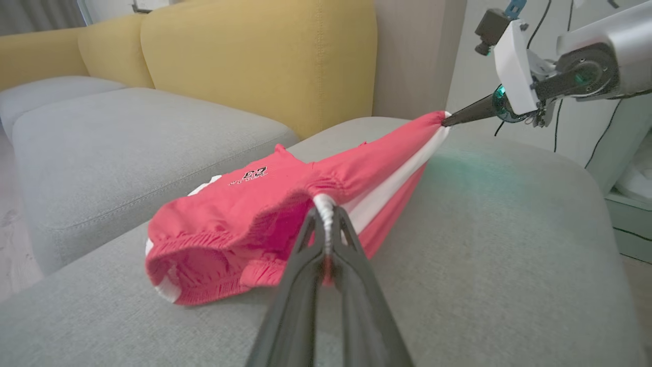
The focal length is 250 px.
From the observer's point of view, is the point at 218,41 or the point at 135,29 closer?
the point at 218,41

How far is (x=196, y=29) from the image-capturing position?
33.19 inches

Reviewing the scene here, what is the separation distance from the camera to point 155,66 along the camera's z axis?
3.754 feet

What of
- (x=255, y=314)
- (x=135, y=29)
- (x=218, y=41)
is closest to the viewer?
(x=255, y=314)

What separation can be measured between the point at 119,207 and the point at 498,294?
1.707 feet

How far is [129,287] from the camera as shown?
209 mm

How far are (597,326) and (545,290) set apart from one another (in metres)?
0.042

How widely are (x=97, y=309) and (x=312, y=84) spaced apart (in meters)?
0.623

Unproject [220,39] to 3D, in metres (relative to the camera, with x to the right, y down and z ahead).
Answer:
(-0.340, -0.501, 0.786)

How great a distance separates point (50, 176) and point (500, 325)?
710mm

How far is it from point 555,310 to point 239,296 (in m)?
0.253

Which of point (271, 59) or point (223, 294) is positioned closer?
point (223, 294)

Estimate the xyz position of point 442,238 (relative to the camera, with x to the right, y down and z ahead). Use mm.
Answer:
(115, 43, 245)

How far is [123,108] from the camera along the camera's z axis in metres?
0.770

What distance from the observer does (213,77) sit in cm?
89.5

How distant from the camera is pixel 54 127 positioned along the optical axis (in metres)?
0.660

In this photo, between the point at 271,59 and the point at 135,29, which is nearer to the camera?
the point at 271,59

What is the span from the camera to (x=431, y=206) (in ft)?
0.936

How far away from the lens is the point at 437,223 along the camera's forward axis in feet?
0.864

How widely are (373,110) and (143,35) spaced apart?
3.665ft

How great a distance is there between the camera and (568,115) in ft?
2.483

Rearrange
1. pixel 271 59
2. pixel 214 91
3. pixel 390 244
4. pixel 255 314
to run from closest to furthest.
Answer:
pixel 255 314, pixel 390 244, pixel 271 59, pixel 214 91

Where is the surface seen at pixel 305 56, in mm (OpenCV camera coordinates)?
(-53, -352, 628)
